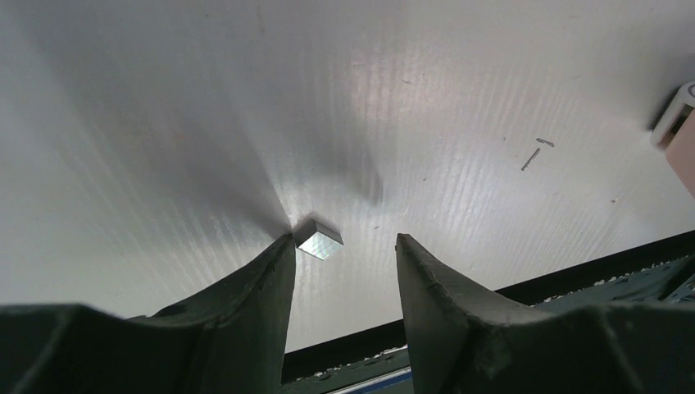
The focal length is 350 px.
Which object has the greater depth, the surface at (174, 78) or the surface at (606, 80)?
surface at (606, 80)
Less than 27 centimetres from the camera: is that where the surface at (265, 112) is? Return a boolean.
True
Could you estimate how far the surface at (201, 217) is from the camera in cm? Just the number.
12.9
So how far away from us is the surface at (481, 48) in this picture in cm? Just the number.
11.6
